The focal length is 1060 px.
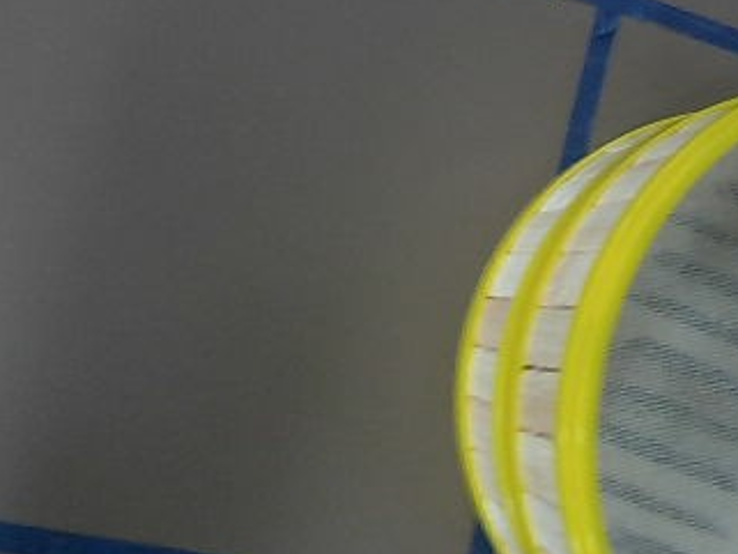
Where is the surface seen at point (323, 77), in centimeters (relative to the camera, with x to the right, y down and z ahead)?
(-1.6, -7.0, 37.7)

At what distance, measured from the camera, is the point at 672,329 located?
31.5 cm

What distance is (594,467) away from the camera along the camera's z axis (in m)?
0.269

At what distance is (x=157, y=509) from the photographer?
1.214 feet

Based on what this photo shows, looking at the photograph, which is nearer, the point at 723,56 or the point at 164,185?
the point at 164,185

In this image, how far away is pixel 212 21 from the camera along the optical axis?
0.371 meters

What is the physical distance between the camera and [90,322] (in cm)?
36.6

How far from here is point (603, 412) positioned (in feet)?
1.014

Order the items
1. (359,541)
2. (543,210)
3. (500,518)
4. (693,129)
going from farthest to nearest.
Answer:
1. (359,541)
2. (543,210)
3. (500,518)
4. (693,129)

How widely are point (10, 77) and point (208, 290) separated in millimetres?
93

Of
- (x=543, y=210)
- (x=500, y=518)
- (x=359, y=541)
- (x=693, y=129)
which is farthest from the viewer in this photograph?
(x=359, y=541)

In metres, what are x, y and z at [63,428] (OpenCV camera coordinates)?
(-0.098, 0.049, 0.365)

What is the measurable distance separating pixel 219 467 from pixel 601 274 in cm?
16.3

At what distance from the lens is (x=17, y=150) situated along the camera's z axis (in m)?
0.362

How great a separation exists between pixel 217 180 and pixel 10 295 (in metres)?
0.075

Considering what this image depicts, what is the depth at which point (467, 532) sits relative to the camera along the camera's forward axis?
386 millimetres

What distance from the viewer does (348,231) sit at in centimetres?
37.9

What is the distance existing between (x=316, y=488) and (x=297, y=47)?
0.154m

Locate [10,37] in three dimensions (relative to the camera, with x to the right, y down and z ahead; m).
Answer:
(-0.115, -0.078, 0.362)

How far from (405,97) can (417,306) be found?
75mm

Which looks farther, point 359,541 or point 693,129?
point 359,541

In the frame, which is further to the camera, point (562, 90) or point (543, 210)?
point (562, 90)
